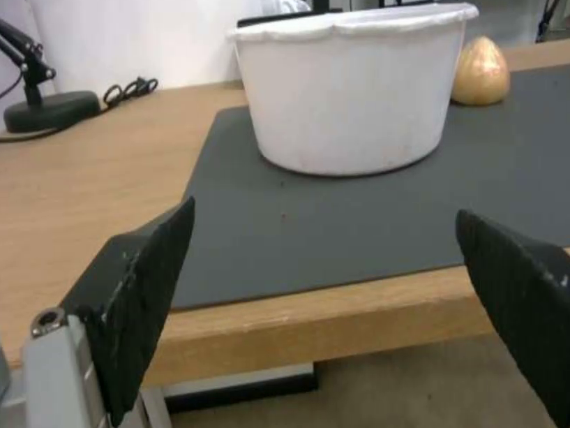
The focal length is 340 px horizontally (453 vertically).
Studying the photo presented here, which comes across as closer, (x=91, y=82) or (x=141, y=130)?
(x=141, y=130)

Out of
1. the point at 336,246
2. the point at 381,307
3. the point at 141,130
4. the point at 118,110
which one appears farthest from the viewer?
the point at 118,110

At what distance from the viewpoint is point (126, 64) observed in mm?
776

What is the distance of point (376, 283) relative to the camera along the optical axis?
19.8 cm

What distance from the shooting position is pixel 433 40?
0.26 metres

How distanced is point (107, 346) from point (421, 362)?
1.25 meters

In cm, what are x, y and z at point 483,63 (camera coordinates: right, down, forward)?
(24.3, -13.8, 40.7)

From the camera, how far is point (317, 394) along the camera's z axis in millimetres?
1116

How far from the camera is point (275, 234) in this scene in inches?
9.75

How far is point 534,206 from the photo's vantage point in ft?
0.79

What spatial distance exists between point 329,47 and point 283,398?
103.2 centimetres

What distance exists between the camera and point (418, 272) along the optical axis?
0.656 feet

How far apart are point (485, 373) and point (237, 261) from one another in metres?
1.18

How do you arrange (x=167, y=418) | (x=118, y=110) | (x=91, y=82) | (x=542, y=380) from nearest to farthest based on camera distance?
1. (x=542, y=380)
2. (x=118, y=110)
3. (x=91, y=82)
4. (x=167, y=418)

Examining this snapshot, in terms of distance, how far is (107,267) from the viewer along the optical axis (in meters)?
0.09

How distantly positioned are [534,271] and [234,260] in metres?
0.17

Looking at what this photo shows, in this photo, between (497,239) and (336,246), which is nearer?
(497,239)

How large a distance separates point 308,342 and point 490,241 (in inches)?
4.20

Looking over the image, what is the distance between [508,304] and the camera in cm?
9.6

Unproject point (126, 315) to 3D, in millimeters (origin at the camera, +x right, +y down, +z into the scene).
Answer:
(-40, 19, 87)

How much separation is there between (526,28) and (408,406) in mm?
3058

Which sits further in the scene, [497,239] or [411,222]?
[411,222]

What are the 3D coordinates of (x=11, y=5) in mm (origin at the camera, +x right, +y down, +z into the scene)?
(-545, -311, 696)
